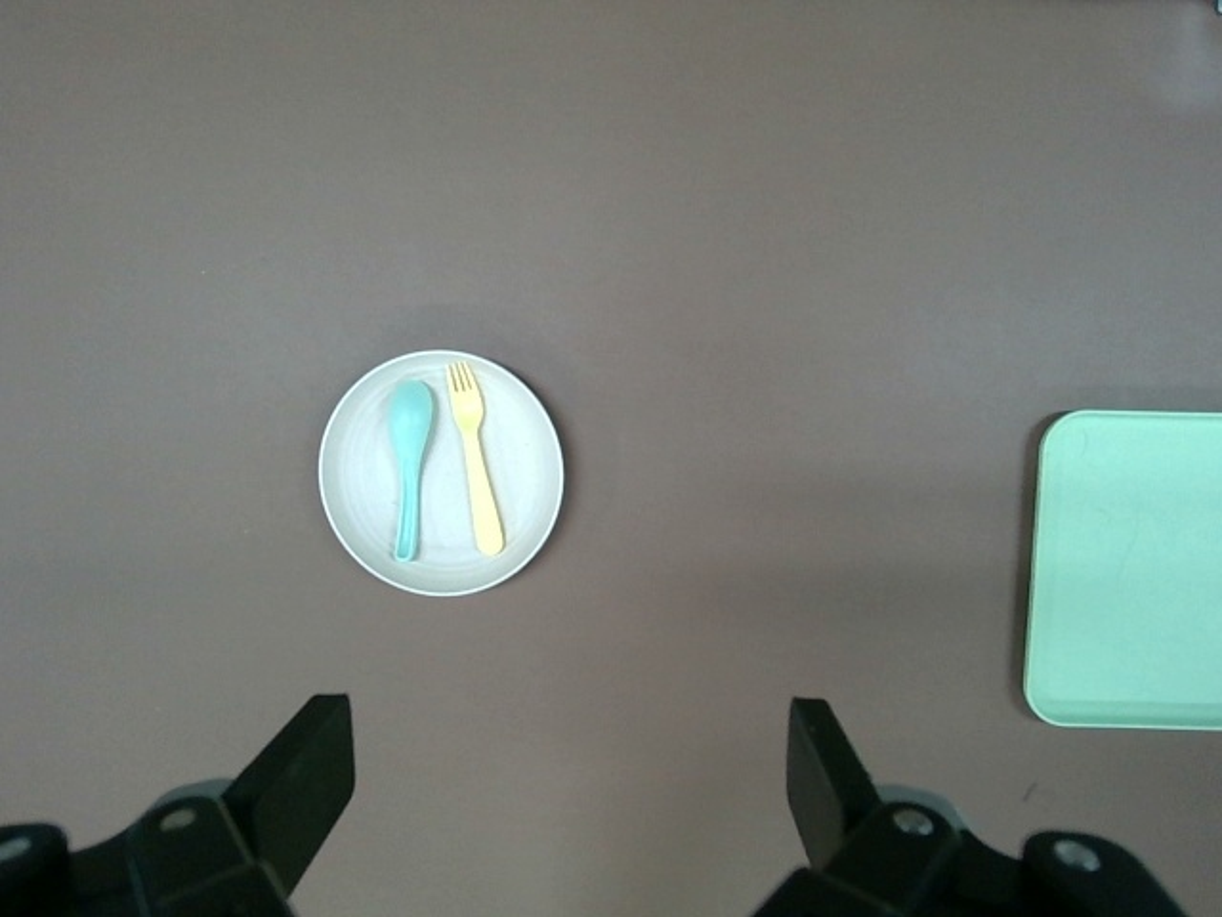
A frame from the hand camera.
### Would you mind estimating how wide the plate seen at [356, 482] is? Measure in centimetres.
Probably around 20.2 centimetres.

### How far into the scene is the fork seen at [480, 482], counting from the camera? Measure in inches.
Roughly 24.1 inches.

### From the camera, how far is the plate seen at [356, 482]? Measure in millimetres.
It's roughly 620 millimetres from the lens.

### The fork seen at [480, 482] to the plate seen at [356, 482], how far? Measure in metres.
approx 0.106 metres

